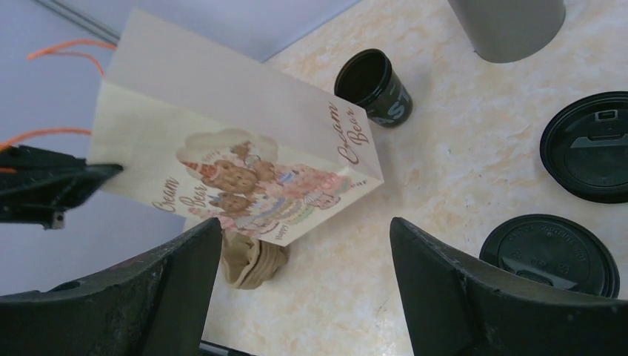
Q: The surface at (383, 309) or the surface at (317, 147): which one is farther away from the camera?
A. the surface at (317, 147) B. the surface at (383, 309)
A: B.
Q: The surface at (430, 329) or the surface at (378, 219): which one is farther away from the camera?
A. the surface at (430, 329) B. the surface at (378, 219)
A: B.
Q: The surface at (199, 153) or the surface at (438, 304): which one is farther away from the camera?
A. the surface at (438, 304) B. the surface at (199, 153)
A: B.
